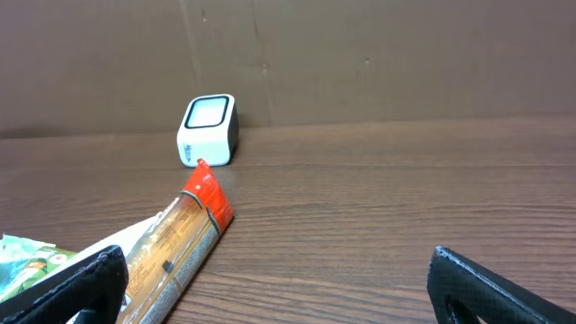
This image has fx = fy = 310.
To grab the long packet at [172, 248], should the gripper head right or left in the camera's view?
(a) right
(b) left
(b) left
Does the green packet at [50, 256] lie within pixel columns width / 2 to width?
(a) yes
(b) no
(b) no
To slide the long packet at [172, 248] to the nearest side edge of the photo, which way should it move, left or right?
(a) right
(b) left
(b) left
